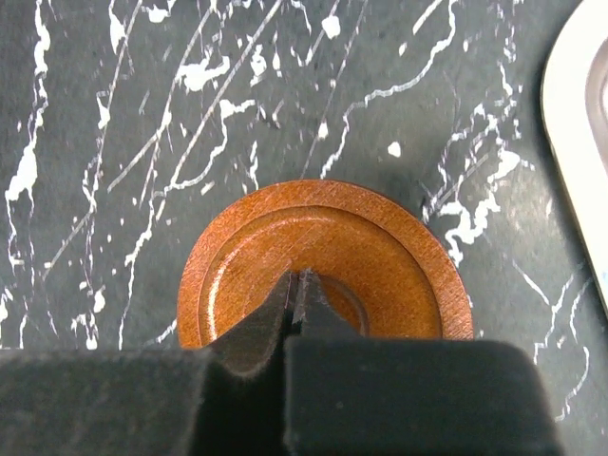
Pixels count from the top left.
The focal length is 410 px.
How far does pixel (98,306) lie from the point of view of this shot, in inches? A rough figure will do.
About 7 in
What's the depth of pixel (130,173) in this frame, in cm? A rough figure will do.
About 18 cm
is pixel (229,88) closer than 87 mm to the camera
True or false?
False
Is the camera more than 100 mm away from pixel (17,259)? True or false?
True
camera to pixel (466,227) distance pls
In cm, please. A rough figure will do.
About 14 cm
